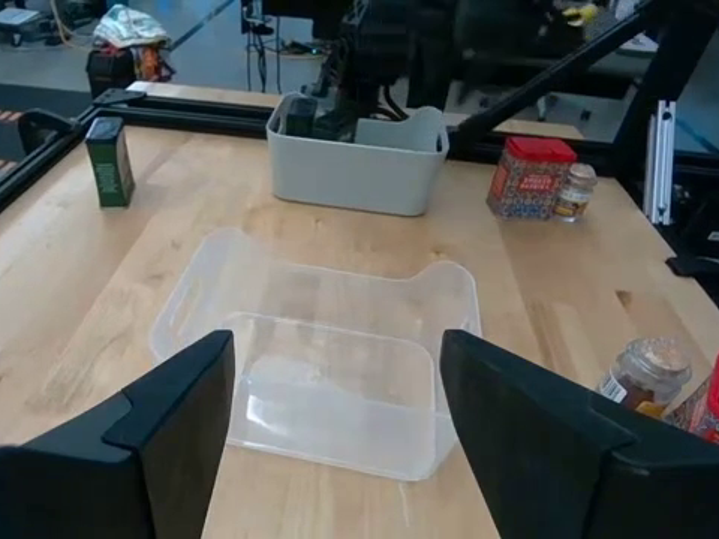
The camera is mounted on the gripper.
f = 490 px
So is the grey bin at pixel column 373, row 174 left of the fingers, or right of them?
right
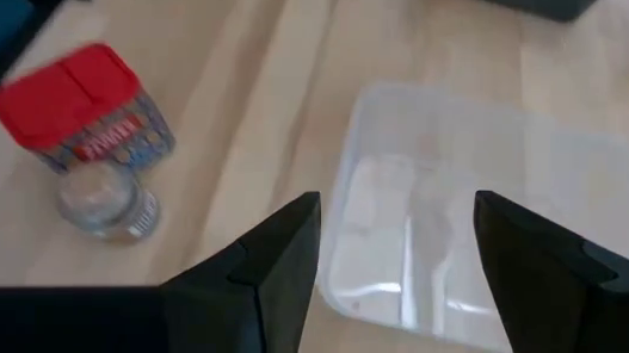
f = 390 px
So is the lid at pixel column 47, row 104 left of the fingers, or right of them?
left
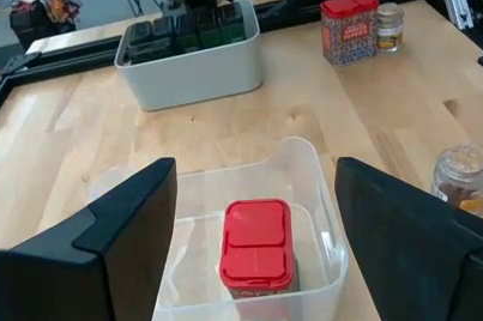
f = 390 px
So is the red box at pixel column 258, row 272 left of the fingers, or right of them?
right
